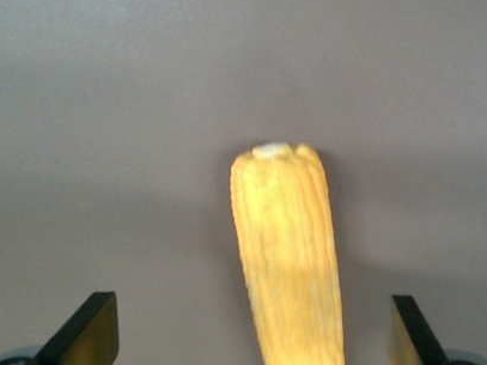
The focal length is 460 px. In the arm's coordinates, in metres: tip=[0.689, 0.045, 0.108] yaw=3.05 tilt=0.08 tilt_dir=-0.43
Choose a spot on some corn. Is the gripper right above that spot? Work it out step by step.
Corn: at (280, 204)
Where the gripper would land: (274, 245)
Offset right in the picture ≈ 0.003 m
Offset up in the picture ≈ 0.020 m
Picture right, in the arm's axes = (cos(yaw), sin(yaw)) = (cos(3.05), sin(3.05)) = (-0.996, 0.091)
Picture up, in the arm's axes = (-sin(yaw), cos(yaw)) = (-0.091, -0.996)
Move = offset right × picture right + offset up × picture up = 0.003 × (-0.996, 0.091) + 0.020 × (-0.091, -0.996) = (-0.005, -0.020) m
Goal = tip + move = (0.689, 0.045) + (-0.005, -0.020) = (0.684, 0.025) m
Distance to move = √((-0.005)² + (-0.020)²) = 0.021 m
Lined up (within 0.02 m)? 0.021 ≥ 0.02, so no
